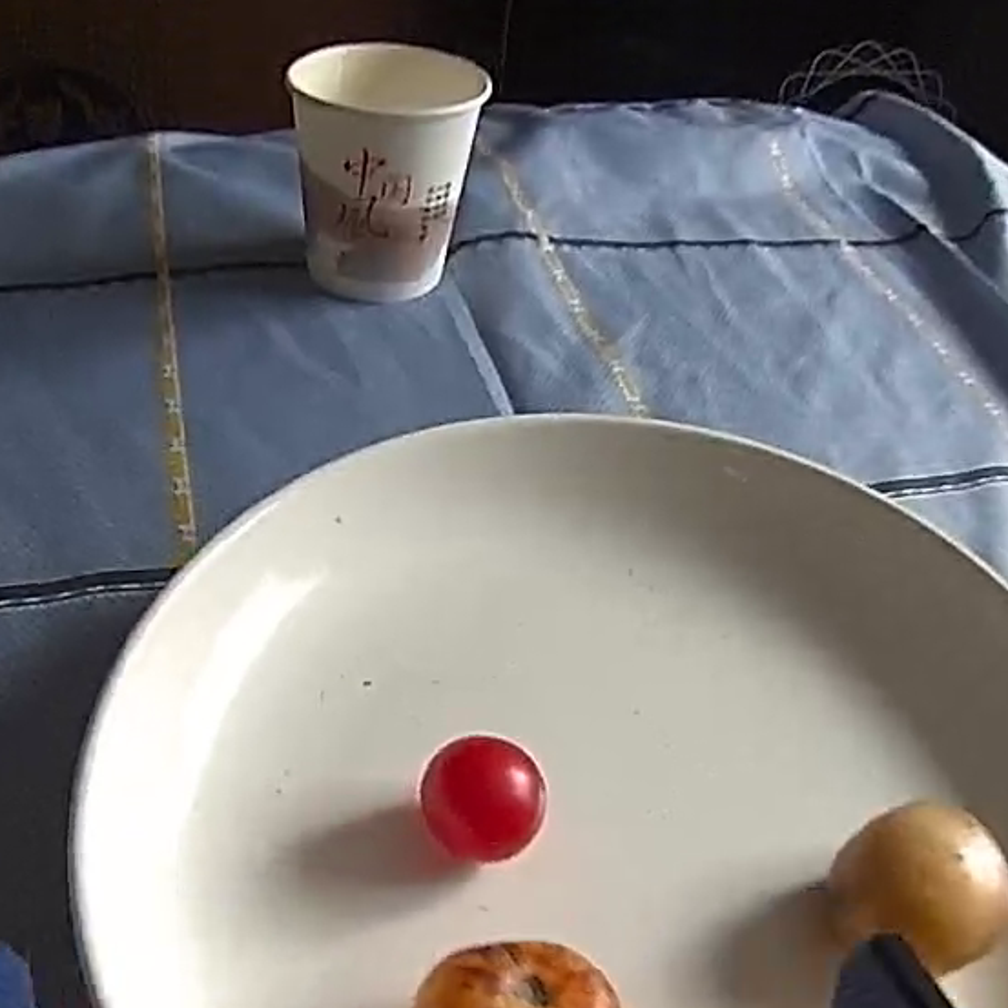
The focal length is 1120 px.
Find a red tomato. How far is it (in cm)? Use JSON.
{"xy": [482, 799], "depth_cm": 23.4}
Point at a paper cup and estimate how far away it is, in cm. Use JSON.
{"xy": [380, 115], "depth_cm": 34.1}
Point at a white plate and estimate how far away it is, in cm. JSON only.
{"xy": [724, 649], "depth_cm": 29.9}
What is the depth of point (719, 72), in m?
1.11
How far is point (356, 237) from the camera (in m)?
0.39
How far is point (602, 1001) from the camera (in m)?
0.20
